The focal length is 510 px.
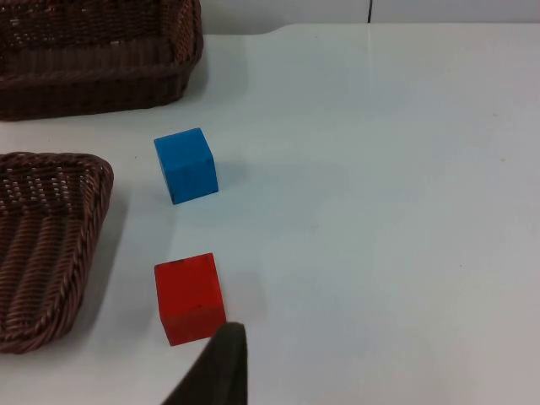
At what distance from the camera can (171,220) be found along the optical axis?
50.4 centimetres

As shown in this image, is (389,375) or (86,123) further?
(86,123)

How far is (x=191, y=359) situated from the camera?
410mm

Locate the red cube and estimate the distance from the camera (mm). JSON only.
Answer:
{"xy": [190, 297], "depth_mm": 389}

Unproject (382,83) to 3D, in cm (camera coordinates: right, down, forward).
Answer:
(13.9, -16.3, 63.2)

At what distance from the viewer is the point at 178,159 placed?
0.485 metres

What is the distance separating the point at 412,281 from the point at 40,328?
0.297 m

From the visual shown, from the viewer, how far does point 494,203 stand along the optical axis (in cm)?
50.2

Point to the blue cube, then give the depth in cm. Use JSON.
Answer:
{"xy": [186, 165], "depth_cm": 48.1}

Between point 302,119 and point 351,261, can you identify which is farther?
point 302,119

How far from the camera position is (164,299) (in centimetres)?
38.9

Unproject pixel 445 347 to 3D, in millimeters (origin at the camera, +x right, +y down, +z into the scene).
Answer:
(139, 103, 408)

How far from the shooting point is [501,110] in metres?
0.591

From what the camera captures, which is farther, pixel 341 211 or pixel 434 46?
pixel 434 46

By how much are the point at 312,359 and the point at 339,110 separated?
31.0cm

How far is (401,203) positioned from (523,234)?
0.367 feet

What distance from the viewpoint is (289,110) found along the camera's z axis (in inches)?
23.87

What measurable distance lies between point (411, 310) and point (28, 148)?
1.450 ft

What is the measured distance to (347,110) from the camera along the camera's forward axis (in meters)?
0.602
